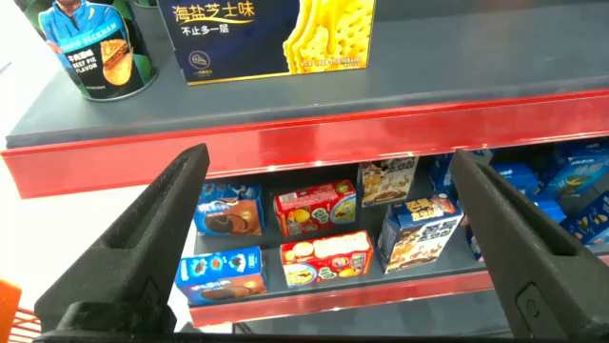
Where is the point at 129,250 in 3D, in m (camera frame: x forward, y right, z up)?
(0.075, -0.042, -0.018)

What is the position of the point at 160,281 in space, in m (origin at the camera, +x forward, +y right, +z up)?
(0.083, -0.039, -0.028)

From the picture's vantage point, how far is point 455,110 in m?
0.22

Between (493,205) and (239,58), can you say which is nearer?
(493,205)

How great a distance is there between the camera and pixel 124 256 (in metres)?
0.07

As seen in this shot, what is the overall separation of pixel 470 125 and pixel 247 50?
0.17 meters

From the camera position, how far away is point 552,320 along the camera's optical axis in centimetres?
7.1

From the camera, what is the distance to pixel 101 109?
0.729 feet

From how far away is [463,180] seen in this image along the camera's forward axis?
11.5 centimetres

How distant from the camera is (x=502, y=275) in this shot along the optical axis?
0.298 feet

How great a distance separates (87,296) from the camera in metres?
0.06

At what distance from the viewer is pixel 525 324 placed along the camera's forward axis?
3.15 inches

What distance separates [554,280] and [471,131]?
0.593ft

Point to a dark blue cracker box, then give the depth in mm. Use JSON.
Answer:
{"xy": [271, 34], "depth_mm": 218}

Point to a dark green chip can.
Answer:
[95, 48]

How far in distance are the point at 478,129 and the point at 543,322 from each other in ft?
0.60
